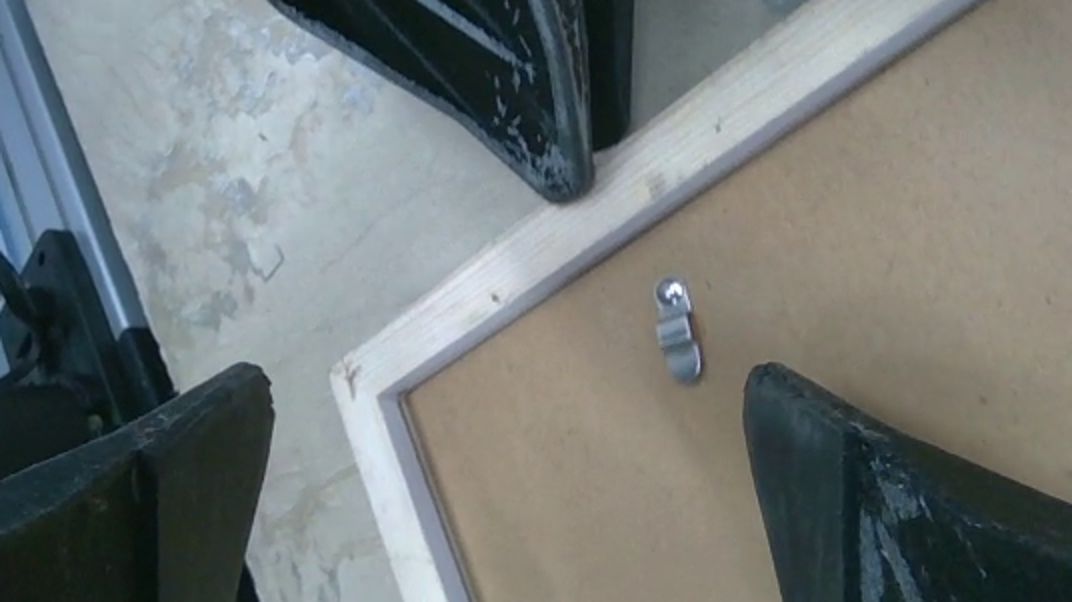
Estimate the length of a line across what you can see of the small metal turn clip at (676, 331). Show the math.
True span ≈ 2.2 cm
Endpoints: (665, 279), (687, 383)
Span in the image = sqrt((687 - 665)^2 + (383 - 279)^2) = 106 px
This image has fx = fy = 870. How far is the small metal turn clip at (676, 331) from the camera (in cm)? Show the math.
Depth = focal length * true span / span in the image = 870 * 2.2 / 106 = 18.1 cm
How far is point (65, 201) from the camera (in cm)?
38.3
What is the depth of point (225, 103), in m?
0.31
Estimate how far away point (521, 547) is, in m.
0.21
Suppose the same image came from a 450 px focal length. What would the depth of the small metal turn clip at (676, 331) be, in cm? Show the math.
Depth = focal length * true span / span in the image = 450 * 2.2 / 106 = 9.3 cm
